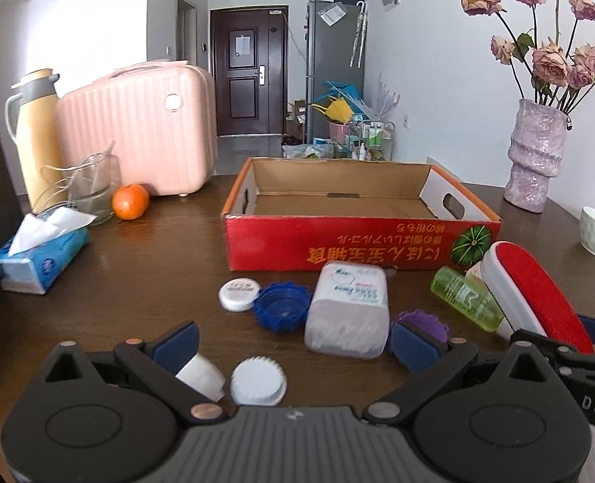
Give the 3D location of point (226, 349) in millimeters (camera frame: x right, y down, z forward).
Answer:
(-61, 91, 242)

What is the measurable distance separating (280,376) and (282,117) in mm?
4718

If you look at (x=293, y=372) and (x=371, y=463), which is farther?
(x=293, y=372)

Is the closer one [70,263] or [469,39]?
[70,263]

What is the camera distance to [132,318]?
0.265 meters

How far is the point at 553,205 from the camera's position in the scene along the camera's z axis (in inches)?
23.11

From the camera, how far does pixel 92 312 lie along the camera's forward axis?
0.265 m

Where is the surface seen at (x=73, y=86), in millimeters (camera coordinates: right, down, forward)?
(-2150, -1507, 2032)

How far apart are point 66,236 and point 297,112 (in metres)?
3.971

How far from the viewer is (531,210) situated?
52.3 cm

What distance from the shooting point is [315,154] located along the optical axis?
2674 mm

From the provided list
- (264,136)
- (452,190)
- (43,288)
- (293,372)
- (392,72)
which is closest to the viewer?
(293,372)

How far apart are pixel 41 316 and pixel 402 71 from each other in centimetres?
215.4

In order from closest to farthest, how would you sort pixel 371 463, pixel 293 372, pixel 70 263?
pixel 371 463, pixel 293 372, pixel 70 263

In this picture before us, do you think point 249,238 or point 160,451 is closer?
point 160,451

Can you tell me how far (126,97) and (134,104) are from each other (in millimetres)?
20

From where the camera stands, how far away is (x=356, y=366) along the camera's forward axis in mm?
229

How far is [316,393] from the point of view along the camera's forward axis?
8.17 inches

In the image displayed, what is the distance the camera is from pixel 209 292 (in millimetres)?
304

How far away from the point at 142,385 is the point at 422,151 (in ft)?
5.756

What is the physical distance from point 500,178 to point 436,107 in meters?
0.636

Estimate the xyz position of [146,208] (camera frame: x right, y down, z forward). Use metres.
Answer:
(-0.251, -0.057, 0.458)

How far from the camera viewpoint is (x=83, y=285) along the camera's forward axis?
30.1 centimetres
